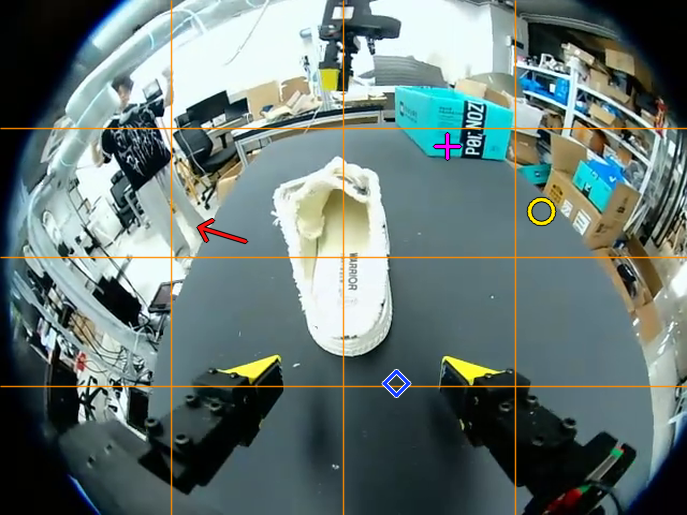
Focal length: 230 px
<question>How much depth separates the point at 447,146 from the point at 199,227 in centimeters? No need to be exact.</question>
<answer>120</answer>
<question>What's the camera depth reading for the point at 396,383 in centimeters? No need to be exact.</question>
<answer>17</answer>
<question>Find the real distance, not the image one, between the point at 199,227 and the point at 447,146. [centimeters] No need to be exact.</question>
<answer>202</answer>
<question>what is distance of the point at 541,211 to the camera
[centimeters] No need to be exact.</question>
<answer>30</answer>
